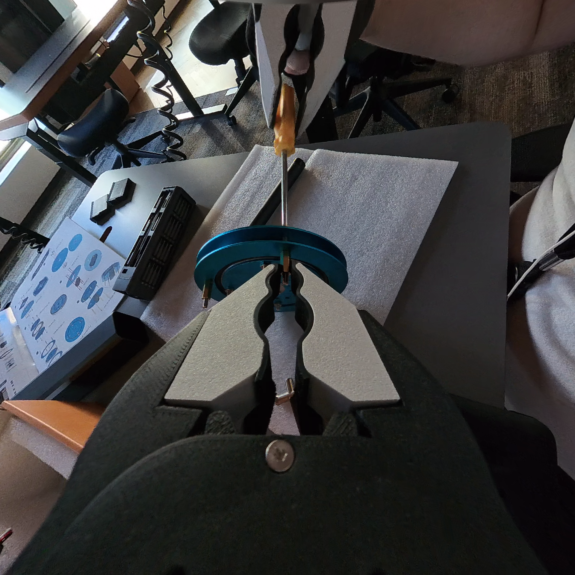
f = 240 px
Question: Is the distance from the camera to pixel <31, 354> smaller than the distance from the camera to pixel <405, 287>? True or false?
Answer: False

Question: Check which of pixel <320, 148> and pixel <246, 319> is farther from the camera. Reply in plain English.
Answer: For pixel <320, 148> versus pixel <246, 319>, the deeper object is pixel <320, 148>.

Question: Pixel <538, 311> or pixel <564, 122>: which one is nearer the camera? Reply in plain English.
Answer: Between pixel <538, 311> and pixel <564, 122>, the one that comes first in depth is pixel <538, 311>.

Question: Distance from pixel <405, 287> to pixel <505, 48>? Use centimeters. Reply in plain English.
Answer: A string stretched from pixel <505, 48> to pixel <405, 287> would measure 29.4 cm.

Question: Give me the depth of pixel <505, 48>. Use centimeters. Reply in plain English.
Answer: The estimated depth of pixel <505, 48> from the camera is 26.2 cm.

